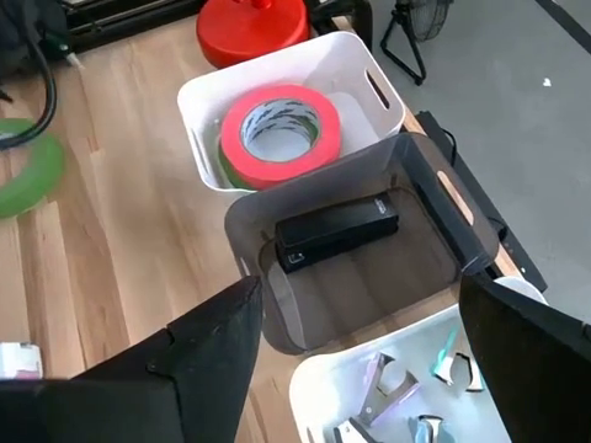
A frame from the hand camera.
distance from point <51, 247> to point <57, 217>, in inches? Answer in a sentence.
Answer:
Taking depth into account, point <51, 247> and point <57, 217> are 1.4 inches apart.
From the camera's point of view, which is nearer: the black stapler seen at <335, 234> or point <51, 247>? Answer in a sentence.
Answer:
Measured from the camera, the closer of the black stapler seen at <335, 234> and point <51, 247> is the black stapler seen at <335, 234>.
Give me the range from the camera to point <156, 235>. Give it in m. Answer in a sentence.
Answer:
Relative to the camera, point <156, 235> sits at a depth of 0.432 meters.
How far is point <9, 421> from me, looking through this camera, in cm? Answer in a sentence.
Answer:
The camera sees point <9, 421> at a depth of 3.8 centimeters.
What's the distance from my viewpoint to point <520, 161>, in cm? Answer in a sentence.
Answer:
From the lens, point <520, 161> is about 138.3 centimeters away.
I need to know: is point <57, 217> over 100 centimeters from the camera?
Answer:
Nope.
